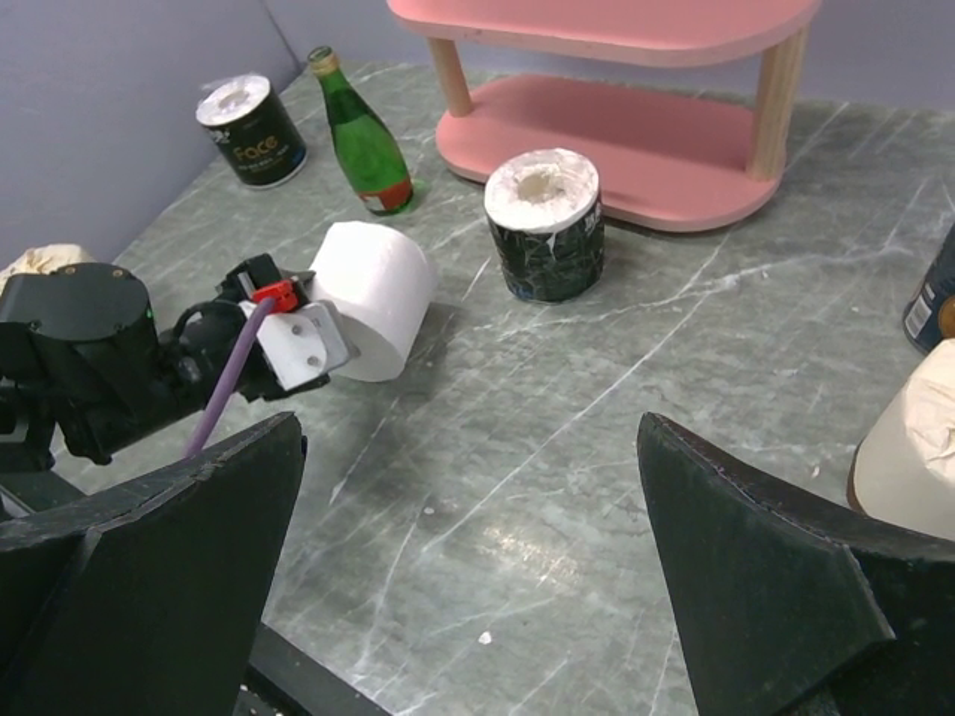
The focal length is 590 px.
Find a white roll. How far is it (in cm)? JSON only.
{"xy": [376, 275], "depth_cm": 50.3}
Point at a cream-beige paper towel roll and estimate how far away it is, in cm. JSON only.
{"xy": [903, 478], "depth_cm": 32.8}
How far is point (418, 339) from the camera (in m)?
0.57
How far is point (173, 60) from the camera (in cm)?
80.3
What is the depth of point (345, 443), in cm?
52.8
